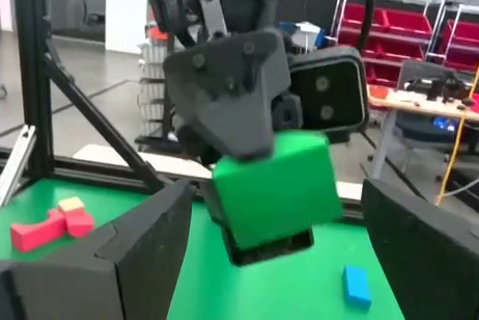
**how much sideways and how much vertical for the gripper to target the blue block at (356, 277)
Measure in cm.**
right: 14.5, then down: 29.1

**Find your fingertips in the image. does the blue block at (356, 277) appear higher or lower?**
lower

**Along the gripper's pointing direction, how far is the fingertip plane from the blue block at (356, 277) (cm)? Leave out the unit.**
26.8

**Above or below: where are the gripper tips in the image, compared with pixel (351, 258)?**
above

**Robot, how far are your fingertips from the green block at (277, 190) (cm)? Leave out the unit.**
0.2

